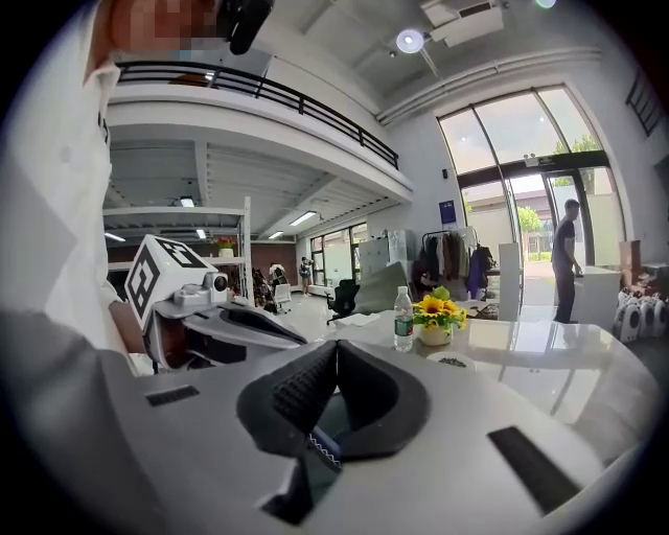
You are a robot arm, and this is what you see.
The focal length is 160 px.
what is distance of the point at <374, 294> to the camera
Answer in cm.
348 centimetres
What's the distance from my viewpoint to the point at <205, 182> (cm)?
187 centimetres
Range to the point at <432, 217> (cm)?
300 centimetres
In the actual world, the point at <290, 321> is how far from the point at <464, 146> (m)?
5.81 metres
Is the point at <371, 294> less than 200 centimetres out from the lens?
no
